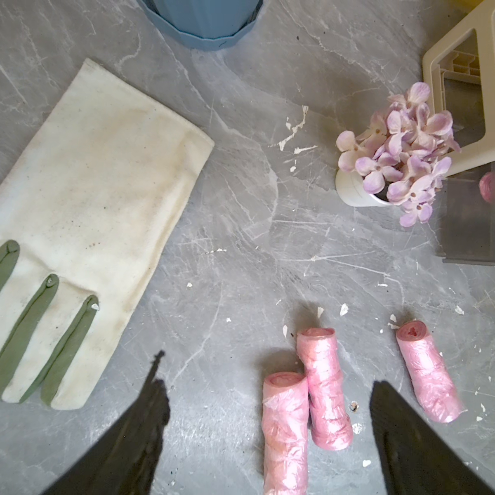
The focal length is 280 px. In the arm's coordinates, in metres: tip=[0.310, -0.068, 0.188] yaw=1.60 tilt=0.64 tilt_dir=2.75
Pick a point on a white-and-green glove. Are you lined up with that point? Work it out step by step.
White-and-green glove: pixel (31, 308)
Spot straight below the gripper: (211, 316)
Error right in the picture: about -0.142 m
Error up in the picture: about 0.014 m
Picture right, in the arm's axes = (cos(yaw), sin(yaw)) = (cos(1.60), sin(1.60)) = (-0.029, 1.000)
Picture up, in the arm's axes = (-sin(yaw), cos(yaw)) = (-1.000, -0.029)
Move = error right * picture right + error up * picture up = -0.142 * (-0.029, 1.000) + 0.014 * (-1.000, -0.029) = (-0.010, -0.142) m
Goal = tip + move = (0.310, -0.068) + (-0.010, -0.142) = (0.300, -0.210) m
Length of the move = sqrt((-0.010)^2 + (-0.142)^2) = 0.142 m
Lined up (within 0.02 m)? 0.142 >= 0.02, so no
